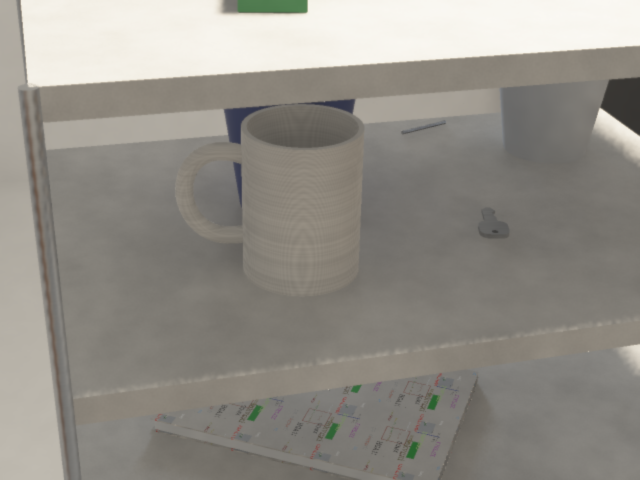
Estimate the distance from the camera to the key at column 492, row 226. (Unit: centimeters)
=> Roughly 65.7 cm
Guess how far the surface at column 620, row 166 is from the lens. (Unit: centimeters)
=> Roughly 75.0 cm
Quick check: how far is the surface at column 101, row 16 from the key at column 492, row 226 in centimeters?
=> Roughly 27.4 cm
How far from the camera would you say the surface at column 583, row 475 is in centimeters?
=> Roughly 69.0 cm
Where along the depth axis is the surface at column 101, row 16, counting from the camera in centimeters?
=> Roughly 51.4 cm
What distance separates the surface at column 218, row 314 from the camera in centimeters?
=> Roughly 56.6 cm
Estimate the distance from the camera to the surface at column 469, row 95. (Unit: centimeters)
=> Roughly 433.7 cm
